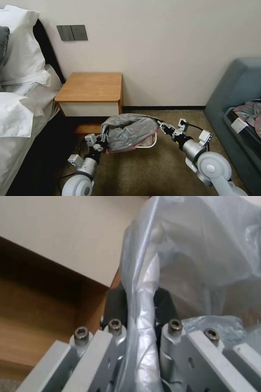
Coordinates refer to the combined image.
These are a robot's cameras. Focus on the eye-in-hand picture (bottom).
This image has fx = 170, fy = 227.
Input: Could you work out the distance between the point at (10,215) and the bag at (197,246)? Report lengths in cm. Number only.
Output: 23.5
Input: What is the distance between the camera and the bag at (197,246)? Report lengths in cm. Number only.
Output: 14.5
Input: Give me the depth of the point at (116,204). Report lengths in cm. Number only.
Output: 23.9
